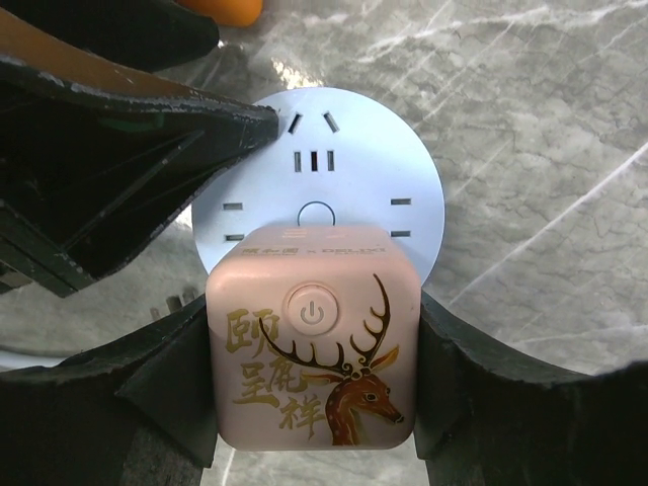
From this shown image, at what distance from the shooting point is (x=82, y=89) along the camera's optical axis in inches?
2.94

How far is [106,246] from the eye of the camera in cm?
11.7

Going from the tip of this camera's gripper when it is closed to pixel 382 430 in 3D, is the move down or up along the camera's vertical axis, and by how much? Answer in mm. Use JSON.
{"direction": "down", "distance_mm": 33}

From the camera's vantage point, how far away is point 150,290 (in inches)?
7.74

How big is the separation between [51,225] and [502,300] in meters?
0.180

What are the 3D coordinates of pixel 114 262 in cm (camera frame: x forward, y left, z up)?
(11.7, 6.4, -0.7)

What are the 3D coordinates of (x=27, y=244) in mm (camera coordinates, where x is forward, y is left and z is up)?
(90, 69, -1)

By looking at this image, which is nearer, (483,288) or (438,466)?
(438,466)

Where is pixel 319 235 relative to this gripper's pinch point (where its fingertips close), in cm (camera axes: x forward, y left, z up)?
(-1.8, -0.1, 2.0)

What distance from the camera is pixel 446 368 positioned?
0.279 feet

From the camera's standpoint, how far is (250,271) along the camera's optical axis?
10.1cm

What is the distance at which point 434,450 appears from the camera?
3.78 inches

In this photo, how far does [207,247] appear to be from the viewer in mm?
164

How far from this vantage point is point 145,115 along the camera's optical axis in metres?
0.094

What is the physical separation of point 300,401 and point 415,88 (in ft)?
0.445

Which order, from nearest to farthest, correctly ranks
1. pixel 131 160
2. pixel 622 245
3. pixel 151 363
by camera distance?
pixel 151 363, pixel 131 160, pixel 622 245

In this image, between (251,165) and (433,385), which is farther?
(251,165)

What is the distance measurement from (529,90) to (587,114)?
28mm

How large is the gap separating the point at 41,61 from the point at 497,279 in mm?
183

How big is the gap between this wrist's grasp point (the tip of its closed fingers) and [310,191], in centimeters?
3.8

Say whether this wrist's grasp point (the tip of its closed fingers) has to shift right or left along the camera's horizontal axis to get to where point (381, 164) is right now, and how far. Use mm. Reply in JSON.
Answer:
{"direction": "right", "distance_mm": 24}

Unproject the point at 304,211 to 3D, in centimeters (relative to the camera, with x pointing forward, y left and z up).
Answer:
(15.5, 1.1, 1.2)

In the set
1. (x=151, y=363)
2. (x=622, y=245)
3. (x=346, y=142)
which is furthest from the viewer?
(x=622, y=245)

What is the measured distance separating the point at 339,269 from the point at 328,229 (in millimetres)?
42

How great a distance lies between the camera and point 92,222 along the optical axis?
10.1 centimetres

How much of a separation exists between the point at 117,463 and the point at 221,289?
0.042 meters

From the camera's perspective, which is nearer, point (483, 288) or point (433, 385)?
point (433, 385)
